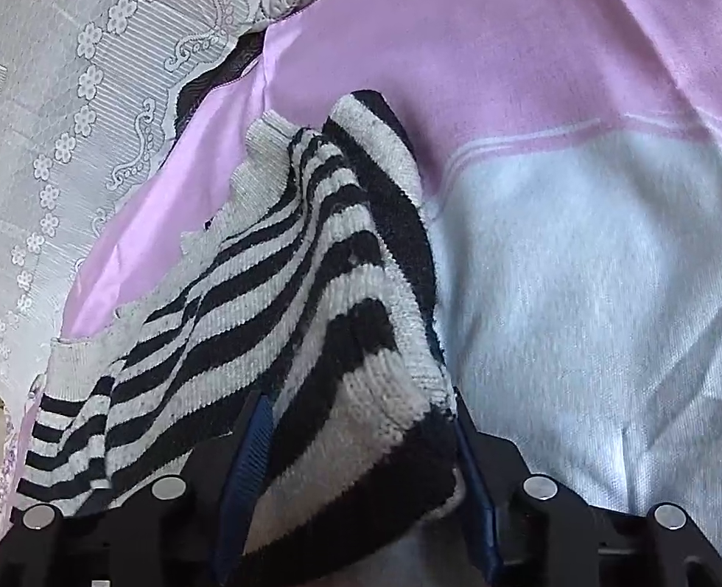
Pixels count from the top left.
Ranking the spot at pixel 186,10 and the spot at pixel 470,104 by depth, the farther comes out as the spot at pixel 186,10.
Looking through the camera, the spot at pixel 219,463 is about 8.7 centimetres away.
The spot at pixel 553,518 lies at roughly 6.5 centimetres from the camera.
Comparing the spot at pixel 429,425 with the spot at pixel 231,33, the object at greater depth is the spot at pixel 231,33.
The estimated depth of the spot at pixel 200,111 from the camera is 42.1 centimetres.
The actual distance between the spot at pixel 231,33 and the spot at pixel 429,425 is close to 53.5 centimetres.
